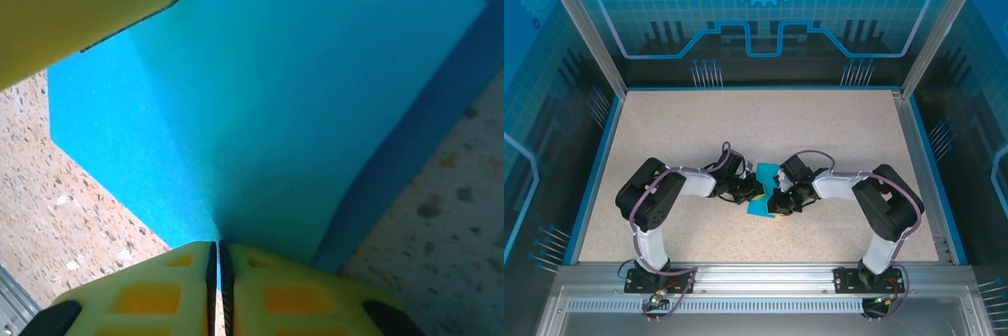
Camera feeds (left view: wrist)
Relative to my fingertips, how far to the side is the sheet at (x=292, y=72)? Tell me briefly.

Measured left/right from the fingertips, the sheet at (x=292, y=72) sits 1.1 cm to the right.

